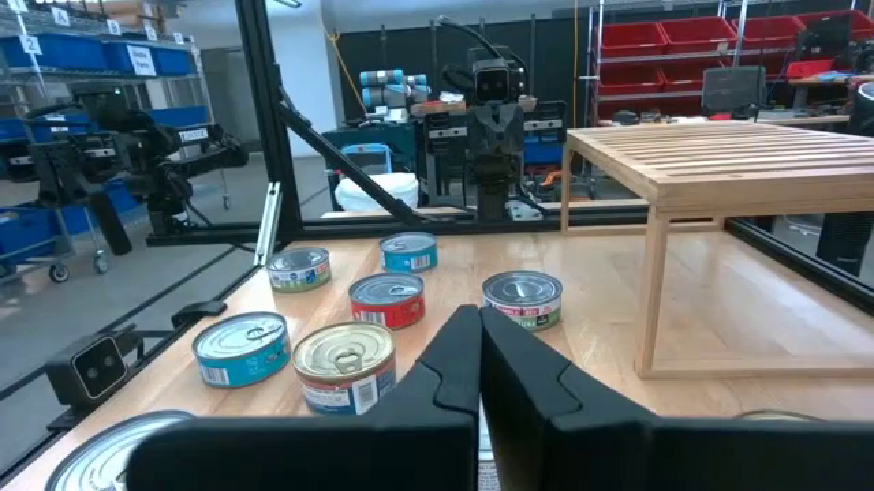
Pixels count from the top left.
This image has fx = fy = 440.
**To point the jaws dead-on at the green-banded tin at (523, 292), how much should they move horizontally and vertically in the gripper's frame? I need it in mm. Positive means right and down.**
77, 153

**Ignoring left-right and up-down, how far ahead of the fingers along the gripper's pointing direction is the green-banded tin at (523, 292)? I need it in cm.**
32.7

